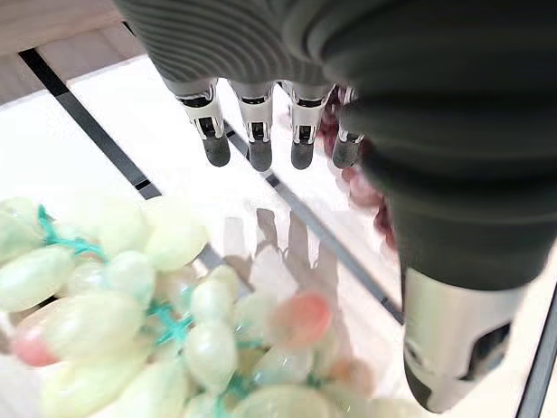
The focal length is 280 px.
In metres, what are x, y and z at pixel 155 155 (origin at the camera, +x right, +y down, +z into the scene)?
(-0.081, -0.034, 0.191)

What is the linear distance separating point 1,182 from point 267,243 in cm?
15.0

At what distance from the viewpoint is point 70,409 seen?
0.102m

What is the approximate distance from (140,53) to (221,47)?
179 millimetres

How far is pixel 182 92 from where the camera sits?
104mm

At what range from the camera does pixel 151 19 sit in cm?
6.8

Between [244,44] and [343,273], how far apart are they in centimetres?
16.0

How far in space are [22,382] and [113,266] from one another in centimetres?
6.7

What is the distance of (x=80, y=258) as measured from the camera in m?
0.124

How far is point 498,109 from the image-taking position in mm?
47

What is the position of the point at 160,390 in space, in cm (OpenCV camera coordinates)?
(-4.7, 7.2, 10.9)

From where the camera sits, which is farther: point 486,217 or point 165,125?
point 165,125

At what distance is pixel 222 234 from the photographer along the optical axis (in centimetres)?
18.4

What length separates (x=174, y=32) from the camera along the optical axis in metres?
0.071

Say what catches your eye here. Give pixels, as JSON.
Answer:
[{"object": "green grapes", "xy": [125, 327]}]

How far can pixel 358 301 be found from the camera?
191mm

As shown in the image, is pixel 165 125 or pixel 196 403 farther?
pixel 165 125

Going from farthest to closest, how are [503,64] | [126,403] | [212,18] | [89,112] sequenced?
[89,112] > [126,403] > [212,18] > [503,64]
